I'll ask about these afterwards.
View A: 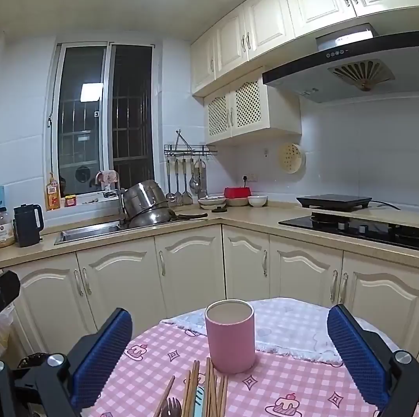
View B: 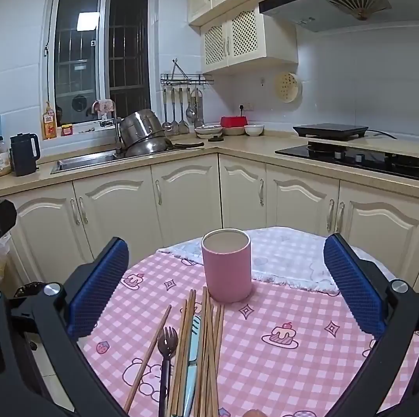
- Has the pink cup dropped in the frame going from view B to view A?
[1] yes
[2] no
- [1] yes
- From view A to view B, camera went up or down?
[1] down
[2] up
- [1] down
